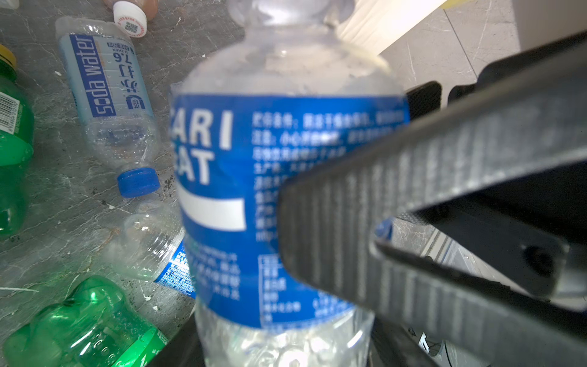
nearer the camera? the point at (182, 316) or the point at (430, 45)
The point at (182, 316)
Find the depth of the point at (162, 46). Roughly is fine.
About 28 centimetres
I'd like the distance from the camera to the point at (51, 282). Roughly is fine.
About 18 centimetres
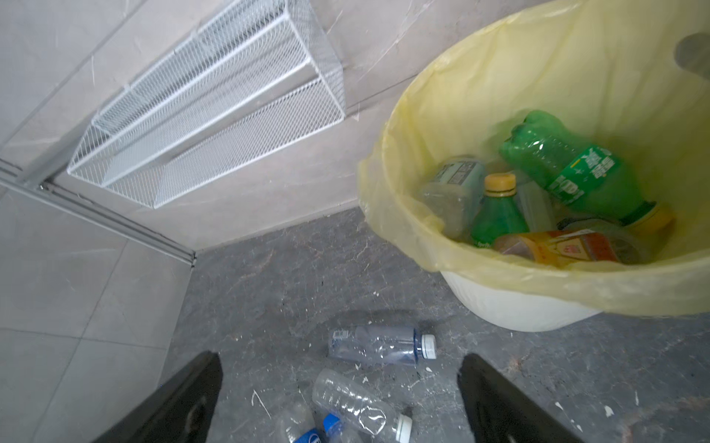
nearer the camera? the point at (378, 41) or the point at (289, 24)
The point at (289, 24)
Find the depth of the point at (61, 387). Roughly is fine.
About 57 centimetres
I'd like the distance from the camera to the point at (559, 387). Roughly is fine.
About 33 centimetres
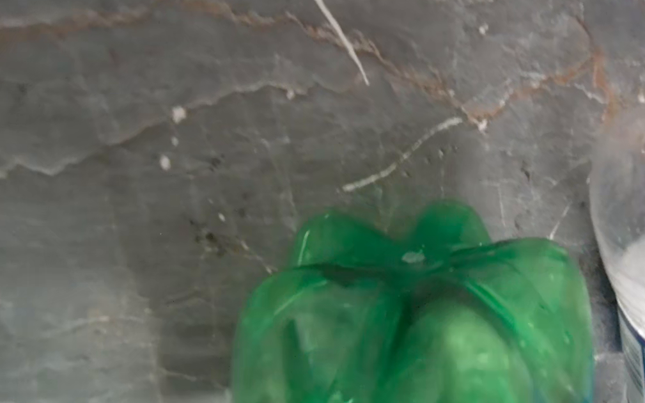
Find the depth of the point at (233, 267). Roughly is fine.
About 10 centimetres
I'd like the distance from the camera to the point at (229, 192). Roughly is fine.
About 10 centimetres
